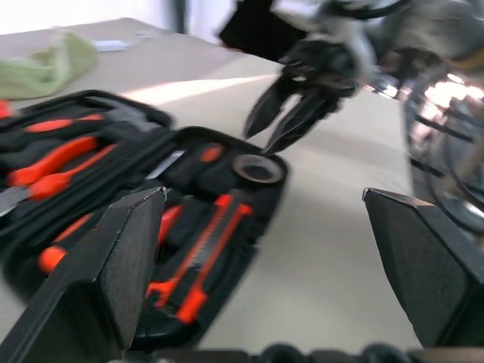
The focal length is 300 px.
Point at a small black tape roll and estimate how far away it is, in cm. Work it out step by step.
Position in the image: (259, 169)
Edge pixels: (233, 162), (283, 176)
Apparent size = sqrt((283 - 233)^2 + (176 - 162)^2) = 52 px
Real size ≈ 5.0 cm
Distance from the camera = focal length * real size / apparent size = 300 * 5.0 / 52 = 28.8 cm
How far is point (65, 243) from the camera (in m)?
0.186
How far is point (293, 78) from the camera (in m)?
0.273
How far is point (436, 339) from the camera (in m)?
0.065
